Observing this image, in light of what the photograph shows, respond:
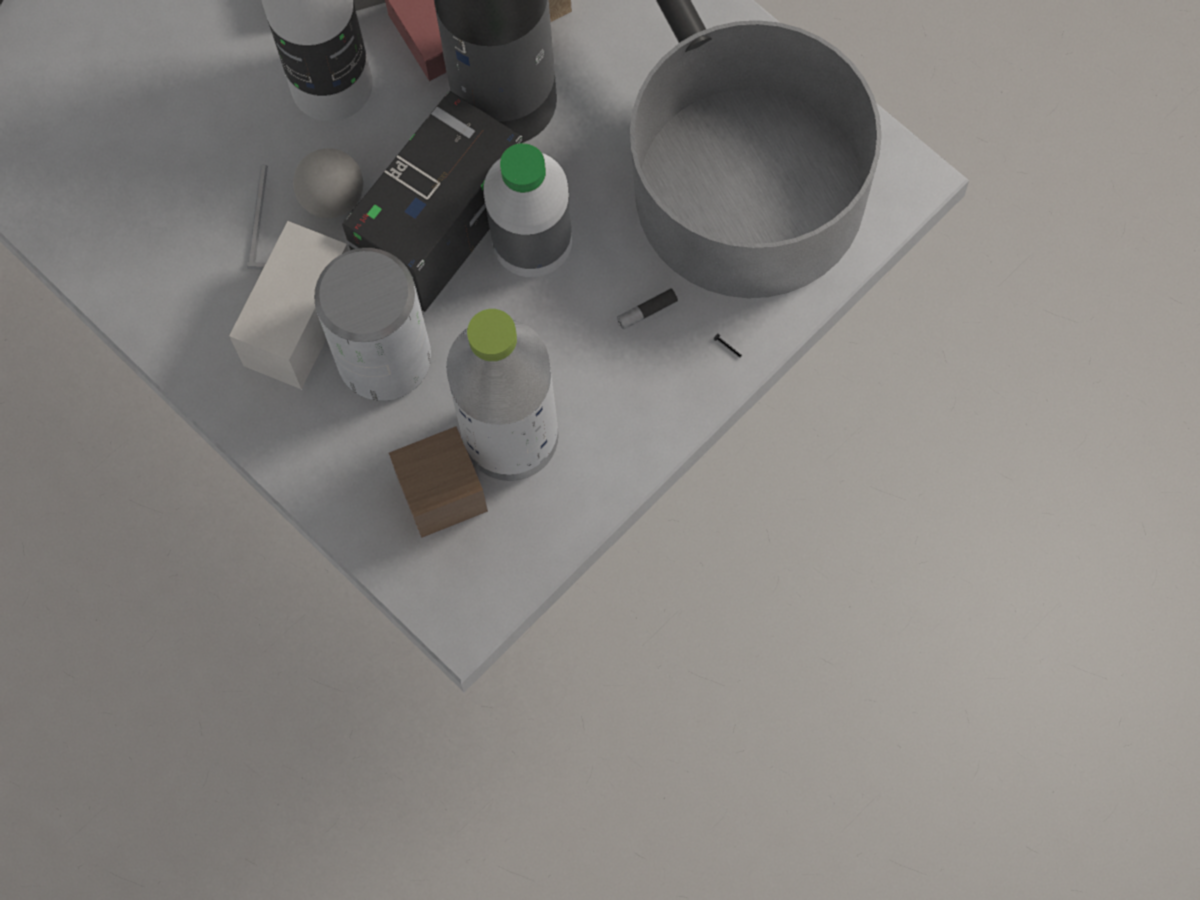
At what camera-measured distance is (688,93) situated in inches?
65.58

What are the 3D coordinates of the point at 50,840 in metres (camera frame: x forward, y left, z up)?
(2.315, 0.546, -0.388)

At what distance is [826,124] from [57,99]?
56.0 centimetres

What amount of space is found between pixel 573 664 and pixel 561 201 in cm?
87.9

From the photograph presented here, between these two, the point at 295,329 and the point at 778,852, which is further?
the point at 778,852

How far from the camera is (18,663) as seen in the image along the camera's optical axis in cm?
237.3

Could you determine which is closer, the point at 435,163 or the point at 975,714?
the point at 435,163

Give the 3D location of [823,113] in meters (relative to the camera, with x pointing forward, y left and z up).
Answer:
(1.678, -0.161, 0.242)

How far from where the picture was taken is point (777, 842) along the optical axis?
2297 millimetres

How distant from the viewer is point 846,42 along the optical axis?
2.574m

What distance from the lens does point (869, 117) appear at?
1.596 meters

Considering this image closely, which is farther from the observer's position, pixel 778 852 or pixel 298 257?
pixel 778 852

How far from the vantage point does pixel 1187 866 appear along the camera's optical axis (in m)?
2.280

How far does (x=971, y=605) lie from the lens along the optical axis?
7.770 ft

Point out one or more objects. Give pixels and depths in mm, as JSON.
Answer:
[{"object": "cube", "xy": [439, 481], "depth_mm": 1550}, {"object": "box", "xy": [433, 195], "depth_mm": 1588}]

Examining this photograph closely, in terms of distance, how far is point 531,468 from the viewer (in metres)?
1.586

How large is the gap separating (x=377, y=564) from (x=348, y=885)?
2.617ft

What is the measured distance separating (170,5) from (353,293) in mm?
346
